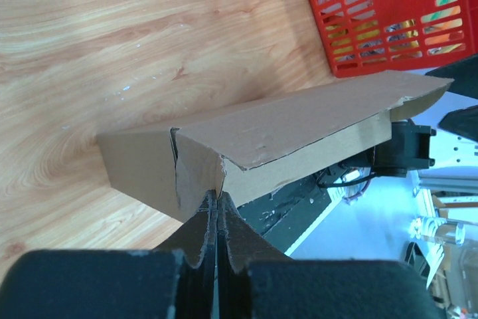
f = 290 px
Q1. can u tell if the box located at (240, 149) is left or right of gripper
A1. Confirmed: right.

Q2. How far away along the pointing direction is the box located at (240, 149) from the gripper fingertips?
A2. Approx. 16 millimeters.

